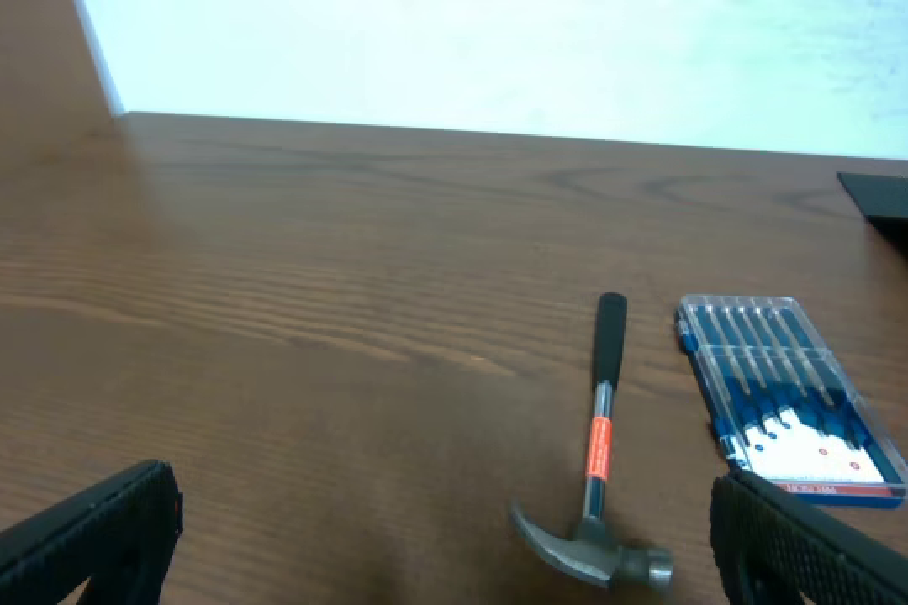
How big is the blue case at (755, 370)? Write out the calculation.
Physical size ≈ 13.2 cm
Edges: (704, 296), (848, 505)
Size in pixels = √((848 − 704)² + (505 − 296)²) = 254 px
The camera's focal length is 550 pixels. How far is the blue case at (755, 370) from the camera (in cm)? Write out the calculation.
Depth = focal length × physical size / size in pixels = 550 × 13.2 / 254 = 28.6 cm
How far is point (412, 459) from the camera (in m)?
0.264
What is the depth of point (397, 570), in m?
0.221
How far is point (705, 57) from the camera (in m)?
0.498
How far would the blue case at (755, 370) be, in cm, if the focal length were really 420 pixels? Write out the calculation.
Depth = focal length × physical size / size in pixels = 420 × 13.2 / 254 = 21.8 cm
